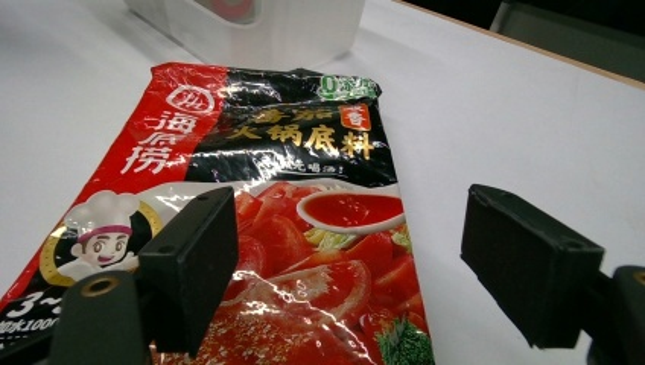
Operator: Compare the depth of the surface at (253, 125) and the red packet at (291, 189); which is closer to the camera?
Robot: The red packet at (291, 189)
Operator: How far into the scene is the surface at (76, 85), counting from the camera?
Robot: 24.2 centimetres
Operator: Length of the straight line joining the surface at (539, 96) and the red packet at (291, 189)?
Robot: 26.1 centimetres
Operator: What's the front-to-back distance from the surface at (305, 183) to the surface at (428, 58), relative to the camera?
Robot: 17.0 centimetres
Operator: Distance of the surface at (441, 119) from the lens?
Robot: 25.0 centimetres
